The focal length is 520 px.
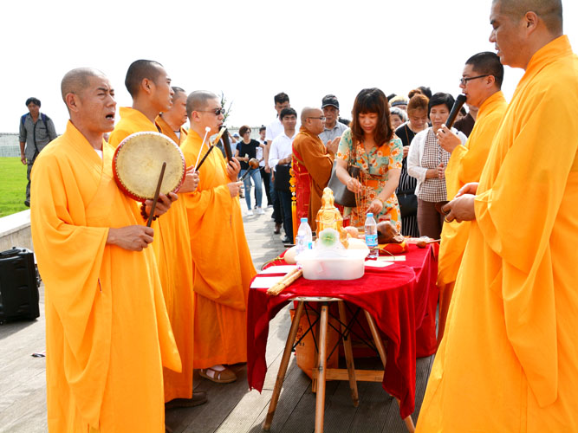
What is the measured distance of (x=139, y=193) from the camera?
2610mm

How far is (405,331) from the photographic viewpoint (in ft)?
9.32

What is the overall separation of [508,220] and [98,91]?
77.5 inches

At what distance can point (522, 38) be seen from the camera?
2052 millimetres

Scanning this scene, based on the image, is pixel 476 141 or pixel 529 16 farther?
pixel 476 141

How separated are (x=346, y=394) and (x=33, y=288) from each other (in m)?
3.79

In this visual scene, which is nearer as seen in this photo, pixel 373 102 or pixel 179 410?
pixel 179 410

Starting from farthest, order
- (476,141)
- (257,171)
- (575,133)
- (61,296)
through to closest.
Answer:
(257,171)
(476,141)
(61,296)
(575,133)

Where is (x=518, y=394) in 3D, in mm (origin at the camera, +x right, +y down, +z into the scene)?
(910, 706, 2038)

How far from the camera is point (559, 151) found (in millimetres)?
1838

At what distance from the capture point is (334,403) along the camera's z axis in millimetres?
3484

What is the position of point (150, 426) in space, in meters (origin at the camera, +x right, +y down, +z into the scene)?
(-0.67, 1.01, 2.51)

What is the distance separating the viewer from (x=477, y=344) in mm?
2123

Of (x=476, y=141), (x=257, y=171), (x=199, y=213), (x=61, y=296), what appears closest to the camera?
(x=61, y=296)

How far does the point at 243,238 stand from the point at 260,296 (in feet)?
4.37

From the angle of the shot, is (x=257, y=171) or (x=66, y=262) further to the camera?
(x=257, y=171)

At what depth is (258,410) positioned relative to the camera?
11.3ft

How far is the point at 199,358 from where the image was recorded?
4.02 meters

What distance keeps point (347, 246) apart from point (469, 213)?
1250 millimetres

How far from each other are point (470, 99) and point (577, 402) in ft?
7.09

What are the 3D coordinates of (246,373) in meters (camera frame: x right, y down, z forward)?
(-0.33, 1.23, 4.07)

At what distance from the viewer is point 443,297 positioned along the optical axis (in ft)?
12.9

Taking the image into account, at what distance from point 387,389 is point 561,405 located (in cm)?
111
